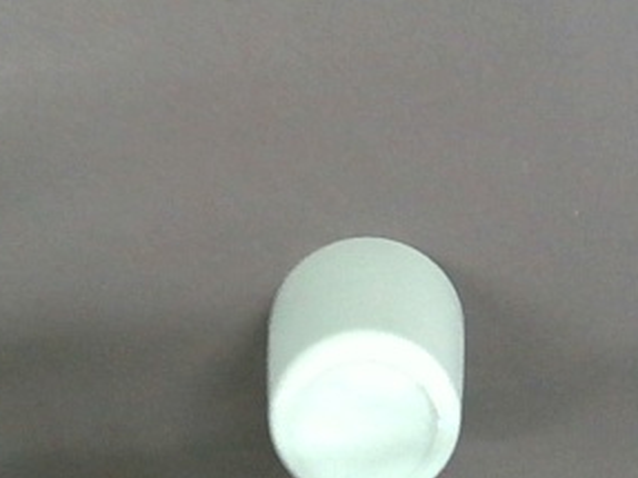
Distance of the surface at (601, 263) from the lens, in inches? The depth is 12.8 inches.
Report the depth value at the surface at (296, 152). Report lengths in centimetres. Estimated at 31.9 centimetres.
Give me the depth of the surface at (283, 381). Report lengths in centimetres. The camera is 25.9 centimetres from the surface at (283, 381).
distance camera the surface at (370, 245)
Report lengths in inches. Close to 12.6 inches.
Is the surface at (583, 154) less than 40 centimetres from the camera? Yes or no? yes
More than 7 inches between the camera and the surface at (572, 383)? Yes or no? yes
